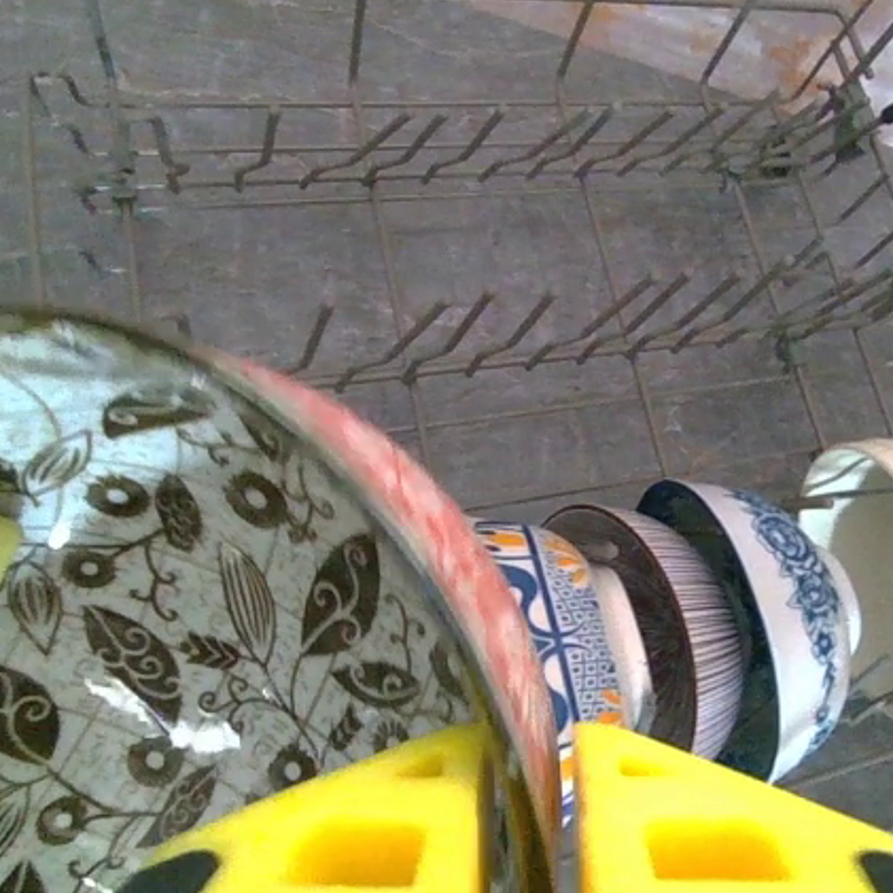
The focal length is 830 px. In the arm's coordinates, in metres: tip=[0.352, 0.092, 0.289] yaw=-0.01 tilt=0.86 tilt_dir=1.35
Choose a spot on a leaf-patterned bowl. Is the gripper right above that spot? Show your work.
Leaf-patterned bowl: at (242, 601)
Where the gripper would land: (376, 780)
Offset right in the image ≈ -0.038 m
Offset up in the image ≈ 0.026 m
Image right, in the arm's axes = (cos(yaw), sin(yaw)) = (cos(-0.01), sin(-0.01)) = (1.000, -0.010)
Image up, in the arm's axes = (-sin(yaw), cos(yaw)) = (0.010, 1.000)
Move = offset right × image right + offset up × image up = -0.038 × (1.000, -0.010) + 0.026 × (0.010, 1.000) = (-0.038, 0.026) m
Target = tip + move = (0.352, 0.092) + (-0.038, 0.026) = (0.314, 0.118) m
Length of the move = √((-0.038)² + 0.026²) = 0.046 m
Lined up (within 0.02 m)? 0.046 ≥ 0.02, so no
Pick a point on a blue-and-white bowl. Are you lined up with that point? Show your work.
Blue-and-white bowl: at (794, 605)
Where the gripper would land: (376, 780)
Offset right in the image ≈ 0.119 m
Offset up in the image ≈ 0.051 m
Image right, in the arm's axes = (cos(yaw), sin(yaw)) = (cos(-0.01), sin(-0.01)) = (1.000, -0.010)
Image up, in the arm's axes = (-sin(yaw), cos(yaw)) = (0.010, 1.000)
Move = offset right × image right + offset up × image up = 0.119 × (1.000, -0.010) + 0.051 × (0.010, 1.000) = (0.120, 0.050) m
Target = tip + move = (0.352, 0.092) + (0.120, 0.050) = (0.472, 0.142) m
Length of the move = √(0.120² + 0.050²) = 0.130 m
Lined up (within 0.02 m)? 0.130 ≥ 0.02, so no
